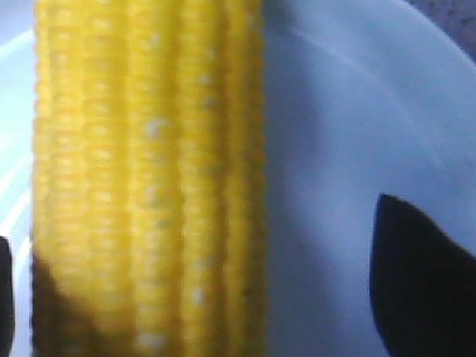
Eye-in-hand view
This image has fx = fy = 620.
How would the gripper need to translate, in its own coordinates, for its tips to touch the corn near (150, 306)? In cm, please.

0.9 cm left, 0.3 cm down, 0.8 cm back

